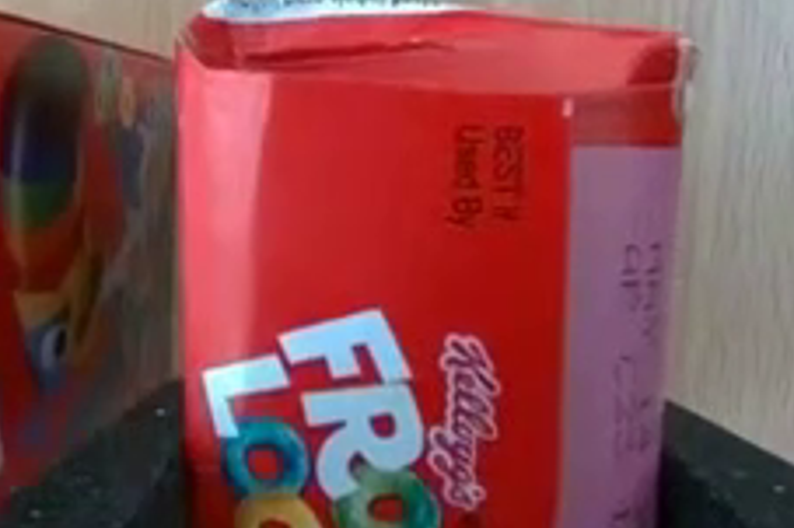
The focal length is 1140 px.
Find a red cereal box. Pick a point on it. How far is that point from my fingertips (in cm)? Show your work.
Where the fingertips would meet: pixel (405, 428), depth ≈ 11.0 cm
Red cereal box: pixel (424, 145), depth ≈ 8.3 cm
Ahead = object depth − fingertip depth = 8.3 − 11.0 = -2.7 cm
Right of the fingertips ≈ -0.1 cm
Down from the fingertips ≈ -2.5 cm
Straight-line distance = √(ahead² + right² + down²) = √((-2.7)² + (-0.1)² + (-2.5)²) = 3.7 cm
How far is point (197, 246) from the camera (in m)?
0.090
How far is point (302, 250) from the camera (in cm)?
8.5
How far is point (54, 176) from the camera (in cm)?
15.1
